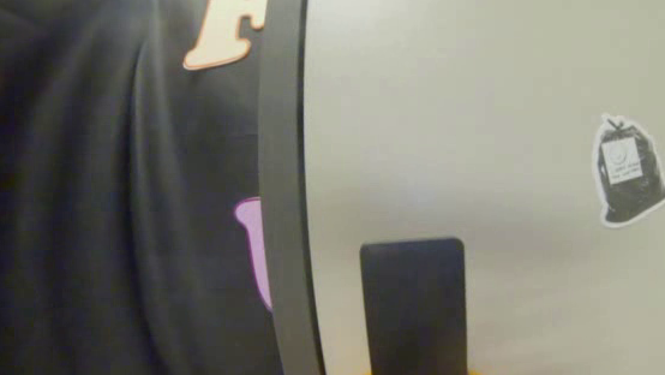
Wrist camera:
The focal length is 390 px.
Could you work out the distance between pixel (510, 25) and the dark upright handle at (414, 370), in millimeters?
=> 150 mm.
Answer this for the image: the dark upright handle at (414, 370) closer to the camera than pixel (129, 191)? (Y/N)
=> Y.
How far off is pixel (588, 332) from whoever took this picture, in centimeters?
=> 12 cm.
